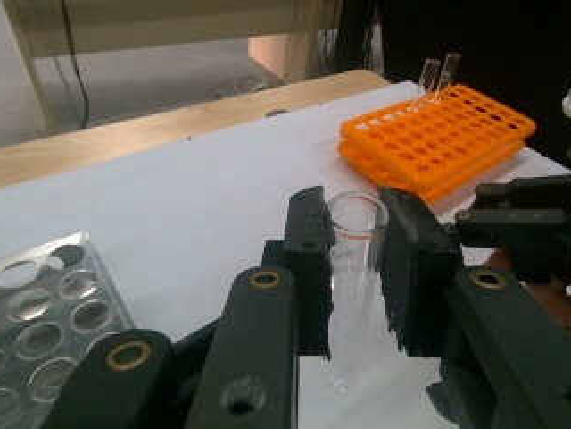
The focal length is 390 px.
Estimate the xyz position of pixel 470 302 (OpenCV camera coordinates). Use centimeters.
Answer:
(3.2, 1.5, 6.5)

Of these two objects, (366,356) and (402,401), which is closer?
(402,401)

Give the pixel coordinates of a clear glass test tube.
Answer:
[354,269]

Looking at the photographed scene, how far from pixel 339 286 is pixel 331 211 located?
20 millimetres

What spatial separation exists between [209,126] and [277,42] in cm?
163.8

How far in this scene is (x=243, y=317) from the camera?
2.51 inches

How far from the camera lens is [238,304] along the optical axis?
0.220 feet

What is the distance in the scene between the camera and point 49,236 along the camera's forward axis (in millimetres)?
334

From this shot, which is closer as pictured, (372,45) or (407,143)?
(407,143)

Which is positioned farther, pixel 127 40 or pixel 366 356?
pixel 127 40

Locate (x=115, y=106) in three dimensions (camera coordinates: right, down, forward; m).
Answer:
(-0.765, -0.488, 1.800)

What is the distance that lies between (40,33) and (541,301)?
153.8cm

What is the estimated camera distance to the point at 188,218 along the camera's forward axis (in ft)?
1.187

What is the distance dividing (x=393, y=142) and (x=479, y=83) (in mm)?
928

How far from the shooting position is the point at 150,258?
326 mm

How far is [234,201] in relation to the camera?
386mm

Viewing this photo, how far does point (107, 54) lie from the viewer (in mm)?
2174

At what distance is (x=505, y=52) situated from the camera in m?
1.033
